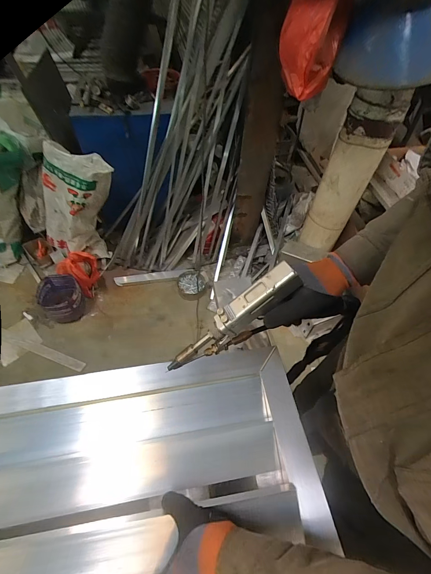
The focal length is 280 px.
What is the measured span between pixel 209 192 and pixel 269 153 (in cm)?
52.0

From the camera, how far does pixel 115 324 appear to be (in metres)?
1.481

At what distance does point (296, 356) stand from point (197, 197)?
3.739 ft

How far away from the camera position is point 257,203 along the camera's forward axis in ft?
5.399

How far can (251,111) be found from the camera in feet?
3.816

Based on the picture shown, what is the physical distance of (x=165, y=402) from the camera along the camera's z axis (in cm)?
51.4

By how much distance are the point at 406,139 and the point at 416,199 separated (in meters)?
2.389

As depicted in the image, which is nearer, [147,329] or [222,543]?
[222,543]

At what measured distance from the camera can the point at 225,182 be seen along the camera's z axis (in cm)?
159.4

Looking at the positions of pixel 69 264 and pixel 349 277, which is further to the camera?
pixel 69 264

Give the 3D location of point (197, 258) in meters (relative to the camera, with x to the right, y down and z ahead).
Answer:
(-0.118, -0.183, 1.793)

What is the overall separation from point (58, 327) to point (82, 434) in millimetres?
1130

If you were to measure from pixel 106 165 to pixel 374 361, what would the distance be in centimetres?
140.0

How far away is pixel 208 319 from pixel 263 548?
1245 mm

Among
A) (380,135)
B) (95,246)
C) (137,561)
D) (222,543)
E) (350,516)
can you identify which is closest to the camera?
(222,543)

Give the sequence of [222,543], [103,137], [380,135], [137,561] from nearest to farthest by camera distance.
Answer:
[222,543] → [137,561] → [380,135] → [103,137]

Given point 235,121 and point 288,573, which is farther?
point 235,121

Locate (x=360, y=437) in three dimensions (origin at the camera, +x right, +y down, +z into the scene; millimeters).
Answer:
(139, 144, 266)

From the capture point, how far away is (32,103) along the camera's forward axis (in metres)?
1.236

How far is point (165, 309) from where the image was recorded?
1.563 meters

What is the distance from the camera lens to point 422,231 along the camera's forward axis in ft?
0.765

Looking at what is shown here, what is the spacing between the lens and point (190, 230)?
68.02 inches

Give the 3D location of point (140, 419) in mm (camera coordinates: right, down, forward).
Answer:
(-134, 237, 498)
